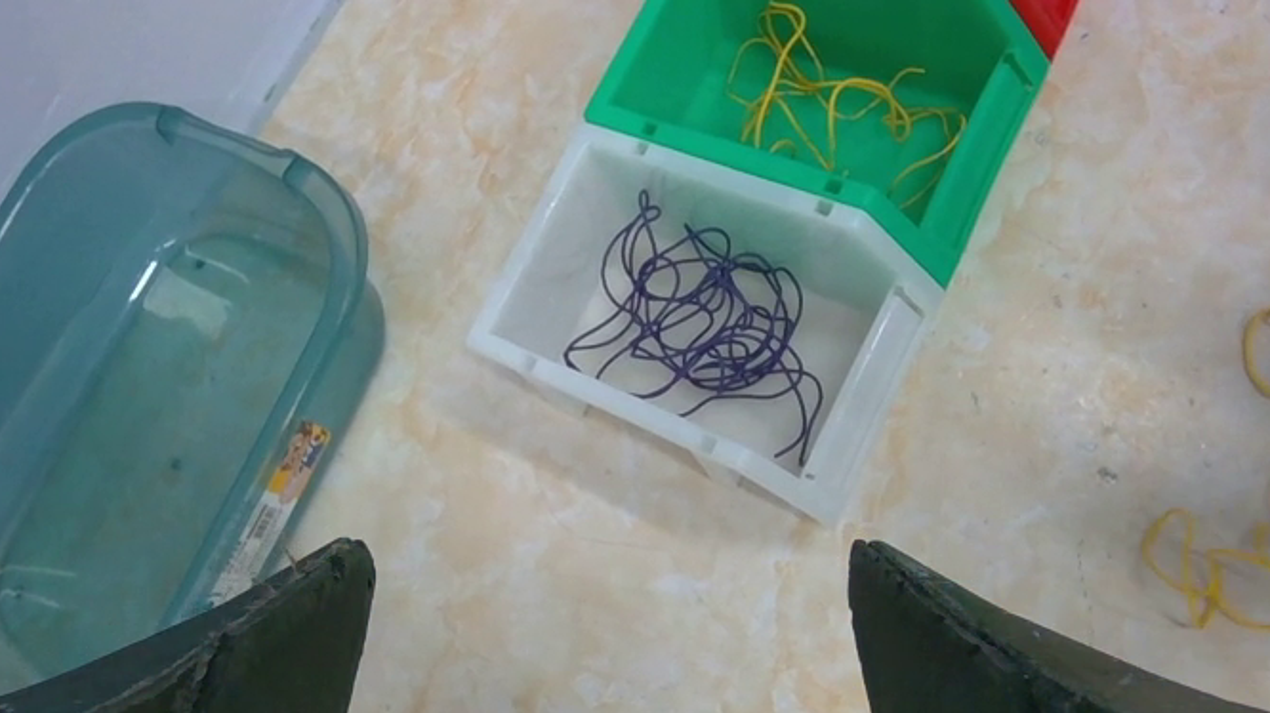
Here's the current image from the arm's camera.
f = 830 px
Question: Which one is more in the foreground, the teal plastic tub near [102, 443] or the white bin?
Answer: white bin

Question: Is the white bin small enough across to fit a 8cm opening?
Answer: No.

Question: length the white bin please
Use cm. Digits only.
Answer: 18

